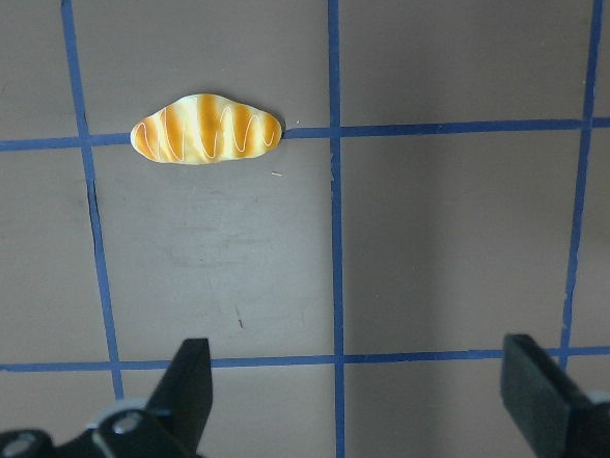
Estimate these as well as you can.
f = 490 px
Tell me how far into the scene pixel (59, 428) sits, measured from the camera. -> I'd estimate 55.0 cm.
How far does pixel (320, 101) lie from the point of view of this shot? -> Somewhere near 45.3 cm.
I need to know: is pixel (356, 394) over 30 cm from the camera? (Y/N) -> Y
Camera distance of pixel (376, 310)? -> Somewhere near 50.2 cm.
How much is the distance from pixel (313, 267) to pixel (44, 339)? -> It comes to 29.7 cm.
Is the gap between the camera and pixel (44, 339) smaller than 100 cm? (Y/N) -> Y
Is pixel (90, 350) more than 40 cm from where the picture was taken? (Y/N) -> Y
